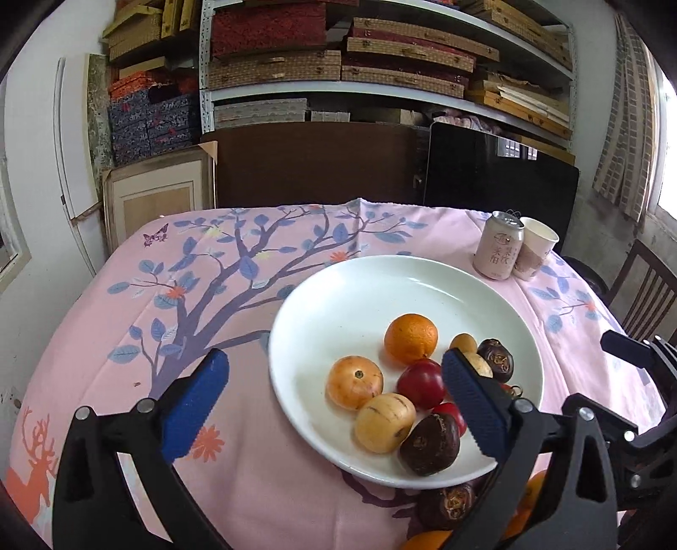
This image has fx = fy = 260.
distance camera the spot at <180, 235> 0.403 m
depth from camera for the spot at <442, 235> 0.426 m
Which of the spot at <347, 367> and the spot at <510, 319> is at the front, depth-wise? the spot at <347, 367>
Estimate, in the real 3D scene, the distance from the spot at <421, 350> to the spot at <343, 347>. 0.073 m
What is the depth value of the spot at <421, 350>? 0.192 m
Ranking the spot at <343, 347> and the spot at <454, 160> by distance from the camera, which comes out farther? the spot at <454, 160>
